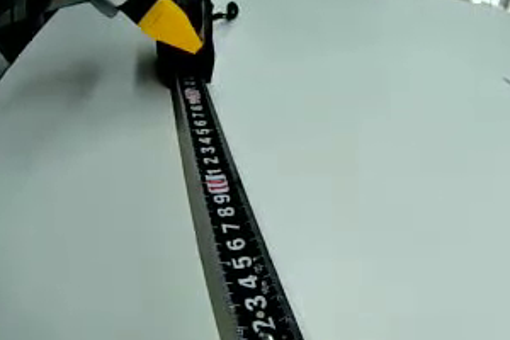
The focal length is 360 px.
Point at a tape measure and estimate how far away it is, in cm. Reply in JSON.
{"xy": [237, 260], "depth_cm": 14.3}
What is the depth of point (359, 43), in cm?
38.4
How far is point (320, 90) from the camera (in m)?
0.29
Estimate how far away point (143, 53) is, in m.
0.33
